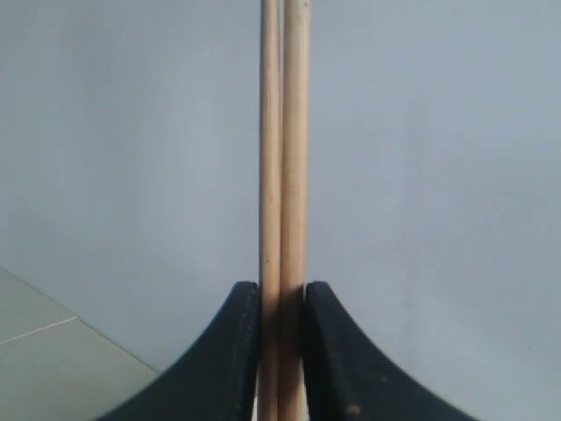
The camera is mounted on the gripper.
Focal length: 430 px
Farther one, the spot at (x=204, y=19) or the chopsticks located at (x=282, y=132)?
spot at (x=204, y=19)
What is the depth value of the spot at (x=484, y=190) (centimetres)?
28.9
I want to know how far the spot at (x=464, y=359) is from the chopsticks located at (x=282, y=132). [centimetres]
28.7
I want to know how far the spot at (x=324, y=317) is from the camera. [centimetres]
9.5
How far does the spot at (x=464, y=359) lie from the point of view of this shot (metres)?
0.325
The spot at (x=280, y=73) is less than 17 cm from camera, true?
Yep.
